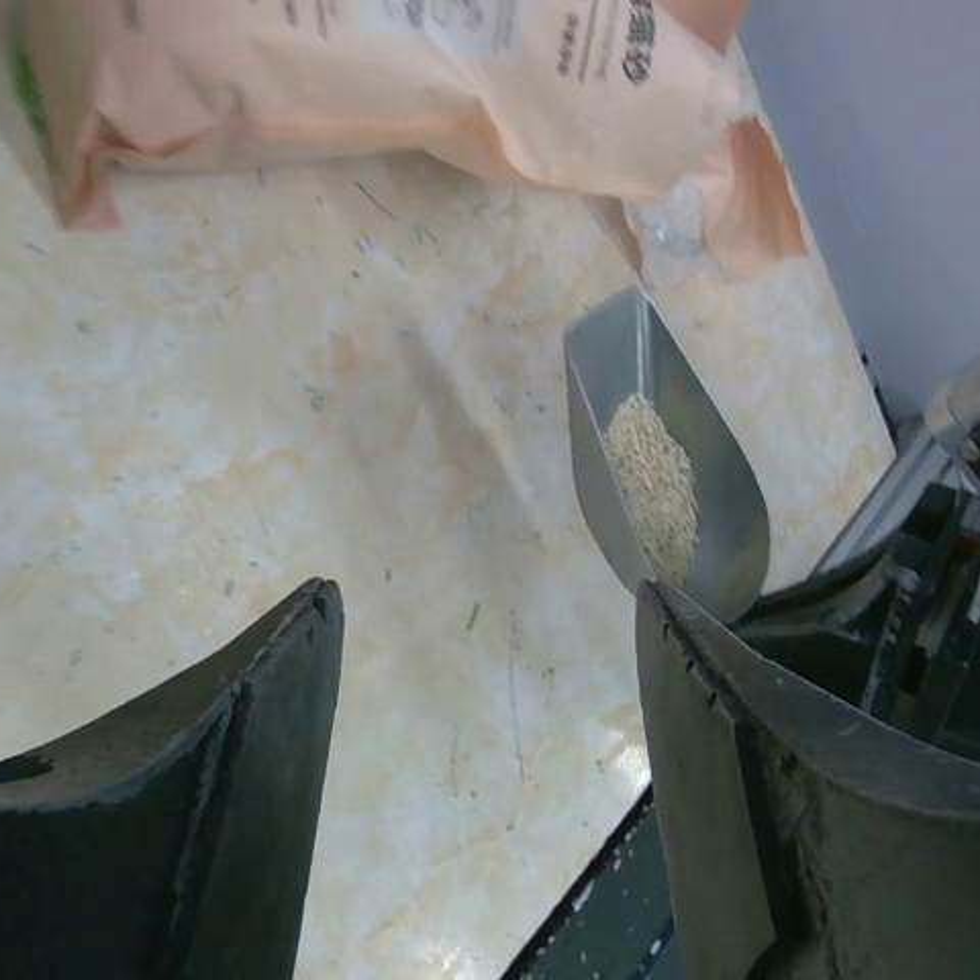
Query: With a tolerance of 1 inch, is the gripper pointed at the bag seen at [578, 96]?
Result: Nope.
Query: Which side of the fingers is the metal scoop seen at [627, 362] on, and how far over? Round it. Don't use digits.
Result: Right: two inches.
